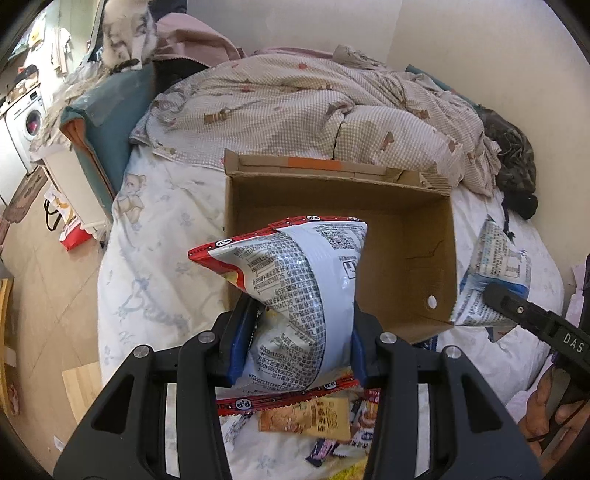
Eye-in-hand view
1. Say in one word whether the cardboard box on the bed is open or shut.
open
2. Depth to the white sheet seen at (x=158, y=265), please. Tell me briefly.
300 mm or so.
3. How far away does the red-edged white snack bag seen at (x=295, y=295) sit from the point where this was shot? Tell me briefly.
74 mm or so.
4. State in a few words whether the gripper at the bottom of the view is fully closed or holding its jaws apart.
Jaws apart, around a bag
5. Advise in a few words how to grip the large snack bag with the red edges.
Gently, without crushing it
